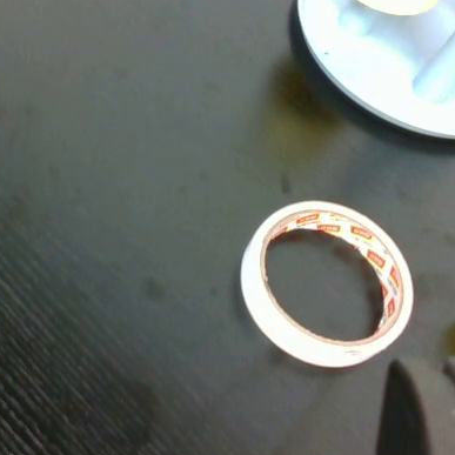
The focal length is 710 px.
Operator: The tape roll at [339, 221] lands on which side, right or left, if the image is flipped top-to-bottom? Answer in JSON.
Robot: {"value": "right"}
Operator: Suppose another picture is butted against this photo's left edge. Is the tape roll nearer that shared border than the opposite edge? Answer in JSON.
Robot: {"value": "no"}
